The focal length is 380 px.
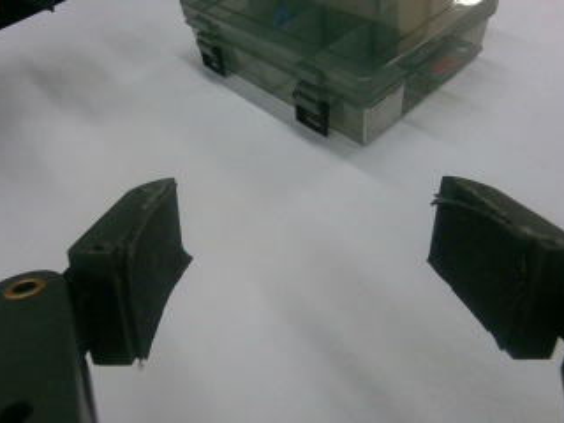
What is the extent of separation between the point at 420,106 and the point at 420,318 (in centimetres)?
15.0

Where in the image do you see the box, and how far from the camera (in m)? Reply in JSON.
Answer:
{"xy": [337, 53], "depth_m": 0.222}

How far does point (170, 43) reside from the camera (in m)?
0.37

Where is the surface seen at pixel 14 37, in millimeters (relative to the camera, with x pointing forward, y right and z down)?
(438, -309, -201)

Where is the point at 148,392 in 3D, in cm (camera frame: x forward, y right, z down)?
(17.1, -6.0, 8.1)

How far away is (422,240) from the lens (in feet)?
0.64

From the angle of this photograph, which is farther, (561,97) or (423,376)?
(561,97)

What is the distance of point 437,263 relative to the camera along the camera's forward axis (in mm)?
103

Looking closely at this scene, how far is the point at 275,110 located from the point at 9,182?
0.20m

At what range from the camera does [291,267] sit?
0.650ft

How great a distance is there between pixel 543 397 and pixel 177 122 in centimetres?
26.9

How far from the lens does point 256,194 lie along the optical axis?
0.23m

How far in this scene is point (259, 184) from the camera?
0.779 ft

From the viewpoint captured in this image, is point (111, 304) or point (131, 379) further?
point (131, 379)

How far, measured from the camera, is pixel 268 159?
9.82 inches

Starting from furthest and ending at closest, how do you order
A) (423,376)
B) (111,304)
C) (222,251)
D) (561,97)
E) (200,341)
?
(561,97)
(222,251)
(200,341)
(423,376)
(111,304)

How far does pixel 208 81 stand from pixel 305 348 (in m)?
0.23

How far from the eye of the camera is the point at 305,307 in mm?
183
